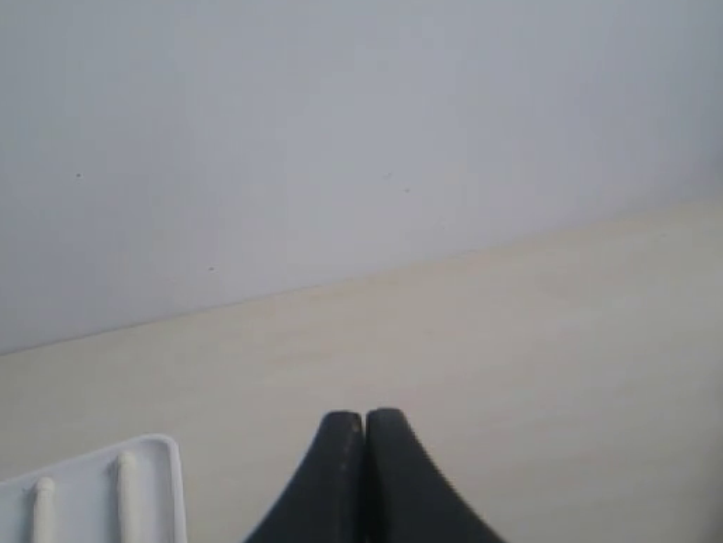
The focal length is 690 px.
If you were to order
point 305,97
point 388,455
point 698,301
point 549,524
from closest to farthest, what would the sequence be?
1. point 388,455
2. point 549,524
3. point 698,301
4. point 305,97

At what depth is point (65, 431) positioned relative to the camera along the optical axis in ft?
1.79

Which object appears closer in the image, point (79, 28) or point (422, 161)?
point (79, 28)

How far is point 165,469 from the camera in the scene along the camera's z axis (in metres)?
0.47

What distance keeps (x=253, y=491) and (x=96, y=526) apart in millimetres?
98

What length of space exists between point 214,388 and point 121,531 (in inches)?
6.20

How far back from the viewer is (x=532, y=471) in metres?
0.41

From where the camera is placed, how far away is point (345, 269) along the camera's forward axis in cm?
71.4

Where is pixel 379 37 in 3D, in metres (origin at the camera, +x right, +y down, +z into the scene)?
(0.015, -0.206, 0.611)

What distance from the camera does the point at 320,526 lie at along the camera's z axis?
0.08 m

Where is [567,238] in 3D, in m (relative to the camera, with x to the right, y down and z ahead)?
(0.208, -0.033, 0.704)

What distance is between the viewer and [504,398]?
1.574 feet

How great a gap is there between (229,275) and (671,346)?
0.41 meters

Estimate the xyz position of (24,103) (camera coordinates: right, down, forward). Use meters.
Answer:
(-0.290, -0.145, 0.597)

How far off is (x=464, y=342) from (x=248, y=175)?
0.26 m

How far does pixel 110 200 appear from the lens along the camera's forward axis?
2.123 feet

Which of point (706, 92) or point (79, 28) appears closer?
point (79, 28)

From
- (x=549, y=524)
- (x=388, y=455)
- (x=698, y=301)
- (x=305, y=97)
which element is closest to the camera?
(x=388, y=455)

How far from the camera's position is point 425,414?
0.48 m

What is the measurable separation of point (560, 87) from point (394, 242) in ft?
0.71

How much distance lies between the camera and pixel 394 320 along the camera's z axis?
0.61 metres

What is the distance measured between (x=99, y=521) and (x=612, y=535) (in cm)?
30.2

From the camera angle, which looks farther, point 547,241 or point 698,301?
point 547,241
